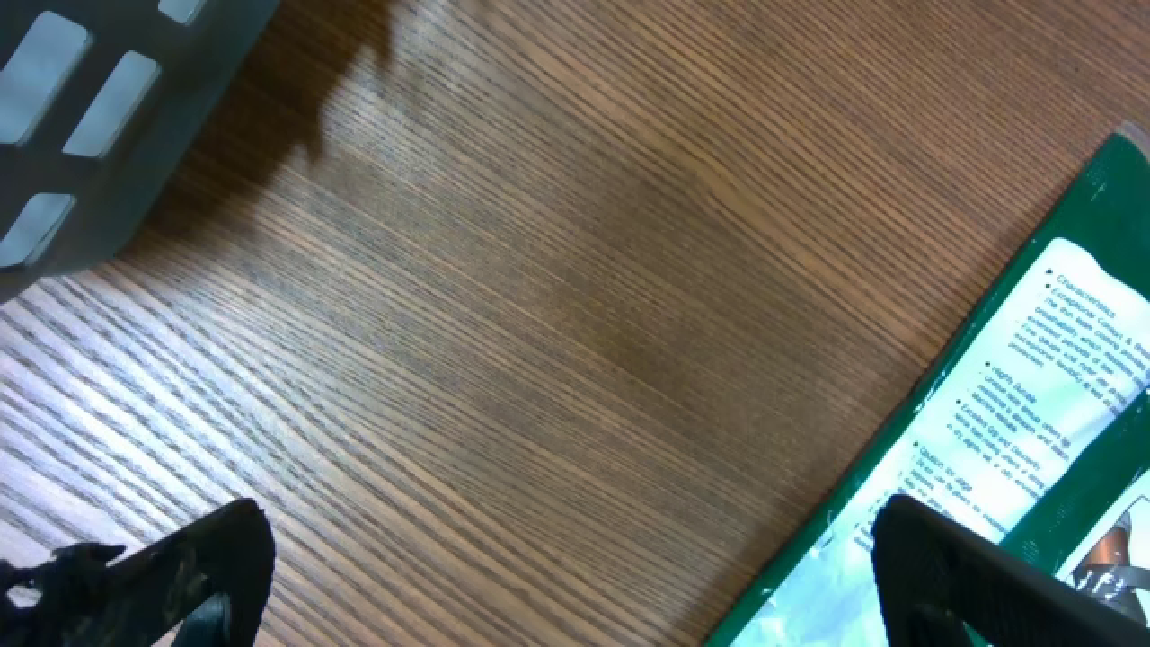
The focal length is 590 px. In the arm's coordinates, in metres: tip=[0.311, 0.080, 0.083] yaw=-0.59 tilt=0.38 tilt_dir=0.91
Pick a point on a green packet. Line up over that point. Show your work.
Green packet: pixel (1012, 443)
Where the gripper would land: (566, 407)
Error right in the picture ≈ 0.141 m
Error up in the picture ≈ -0.008 m
Picture right, in the arm's axes = (cos(yaw), sin(yaw)) = (cos(-0.59), sin(-0.59)) = (0.831, -0.556)
Picture up, in the arm's axes = (-sin(yaw), cos(yaw)) = (0.556, 0.831)
Move = error right × picture right + error up × picture up = 0.141 × (0.831, -0.556) + (-0.008) × (0.556, 0.831) = (0.113, -0.085) m
Target = tip + move = (0.311, 0.080) + (0.113, -0.085) = (0.424, -0.005) m
Distance to move = √(0.113² + (-0.085)²) = 0.141 m
Lined up to begin with (within 0.02 m)? 0.141 ≥ 0.02, so no
